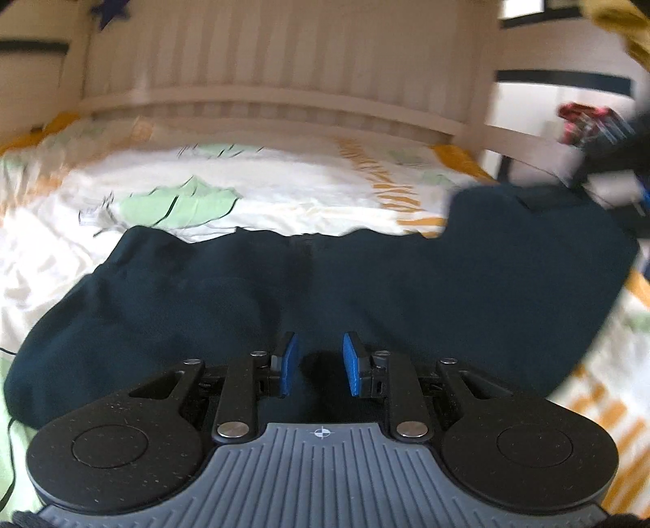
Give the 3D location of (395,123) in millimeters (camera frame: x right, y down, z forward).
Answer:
(320, -652, 1185)

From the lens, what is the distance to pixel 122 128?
3.040ft

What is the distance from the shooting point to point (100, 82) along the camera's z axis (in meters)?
0.90

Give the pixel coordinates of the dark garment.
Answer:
(366, 284)

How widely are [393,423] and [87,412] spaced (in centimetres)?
7.7

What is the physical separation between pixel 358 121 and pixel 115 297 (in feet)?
4.06

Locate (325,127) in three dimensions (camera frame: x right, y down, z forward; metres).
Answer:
(0.013, -0.602, 1.159)

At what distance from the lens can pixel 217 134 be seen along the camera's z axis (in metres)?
1.01

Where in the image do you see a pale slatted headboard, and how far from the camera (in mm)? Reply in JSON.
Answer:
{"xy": [284, 73], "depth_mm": 1050}

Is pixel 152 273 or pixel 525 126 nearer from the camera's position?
pixel 152 273

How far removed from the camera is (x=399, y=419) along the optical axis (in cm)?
6.3

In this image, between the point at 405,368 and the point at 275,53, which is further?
the point at 275,53

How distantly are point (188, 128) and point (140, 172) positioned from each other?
599mm

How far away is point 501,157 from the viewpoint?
3.237ft

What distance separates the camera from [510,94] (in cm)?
105.7

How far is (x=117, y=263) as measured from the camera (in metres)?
0.21

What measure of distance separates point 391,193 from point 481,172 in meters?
0.63

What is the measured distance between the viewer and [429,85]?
1107mm

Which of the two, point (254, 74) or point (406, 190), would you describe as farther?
point (254, 74)
